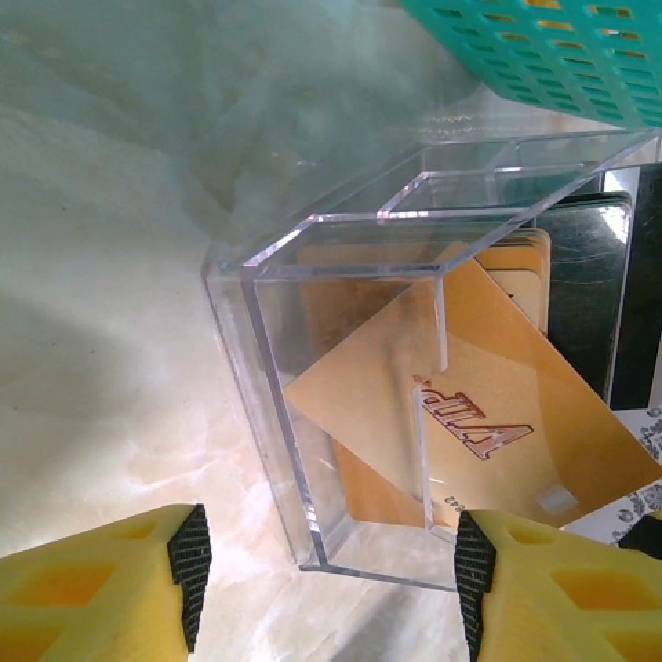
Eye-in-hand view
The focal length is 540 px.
Query: Is the box seen at 382,242 less than 10 cm from where the fingers end? Return JSON.
Result: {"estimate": true}
